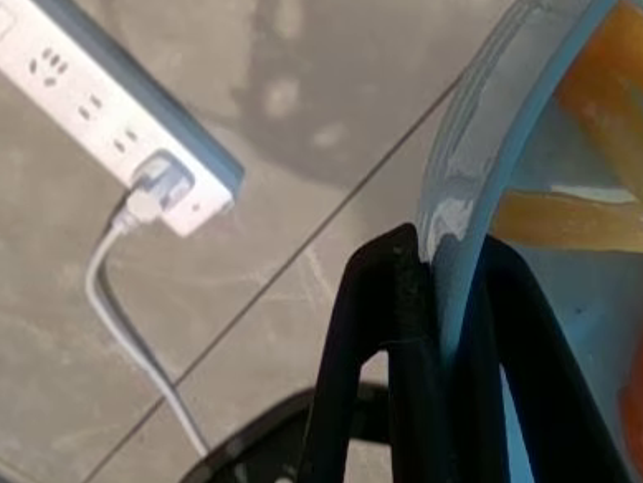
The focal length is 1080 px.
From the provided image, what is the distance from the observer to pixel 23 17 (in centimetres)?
68.1

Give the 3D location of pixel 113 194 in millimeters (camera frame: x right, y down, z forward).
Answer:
(-149, -33, 778)

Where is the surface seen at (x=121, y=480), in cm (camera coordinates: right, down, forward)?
(-17.7, 21.3, 94.7)

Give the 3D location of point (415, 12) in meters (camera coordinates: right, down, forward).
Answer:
(0.058, -0.138, 0.663)

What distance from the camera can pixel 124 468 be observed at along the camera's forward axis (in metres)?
0.936

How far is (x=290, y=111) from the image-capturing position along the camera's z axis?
713 millimetres

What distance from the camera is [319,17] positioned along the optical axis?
0.675 metres

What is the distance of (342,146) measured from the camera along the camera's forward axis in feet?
2.361

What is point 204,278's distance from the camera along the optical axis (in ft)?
2.635

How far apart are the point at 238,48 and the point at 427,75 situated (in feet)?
0.397

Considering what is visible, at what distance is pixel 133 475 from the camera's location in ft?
3.080

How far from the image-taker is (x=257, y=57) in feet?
2.289

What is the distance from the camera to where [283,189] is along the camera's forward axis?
2.445ft
